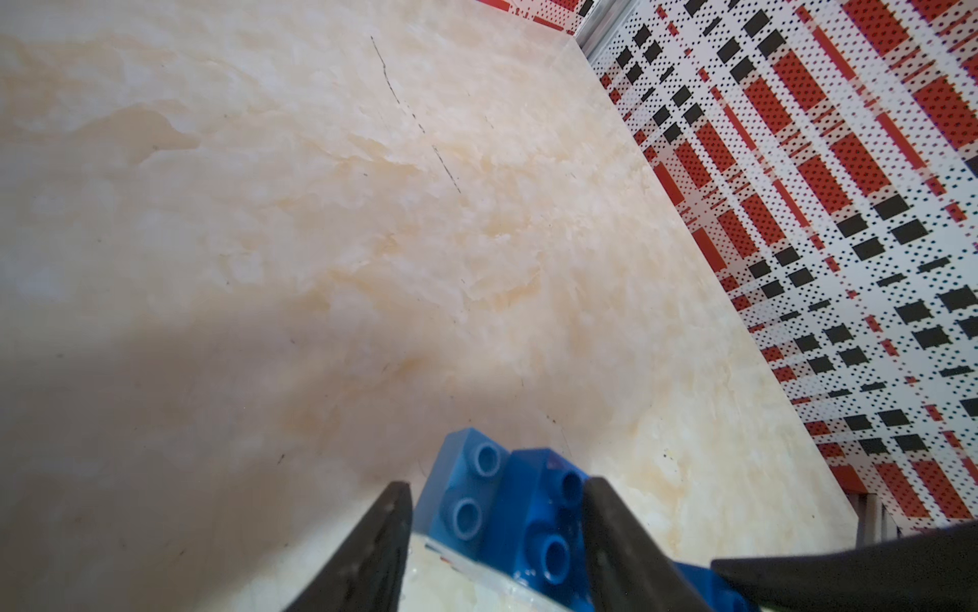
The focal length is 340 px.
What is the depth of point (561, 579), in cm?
9.2
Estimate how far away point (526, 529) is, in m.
0.096
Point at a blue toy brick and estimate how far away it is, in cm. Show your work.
Pixel: (456, 498)
Endpoints: (428, 477), (492, 501)
Apparent size = √((492 − 428)² + (501 − 477)²) = 68 px
Real size ≈ 2.3 cm
Distance from the camera = focal length × real size / apparent size = 340 × 2.3 / 68 = 11.5 cm
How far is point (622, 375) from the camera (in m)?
0.282
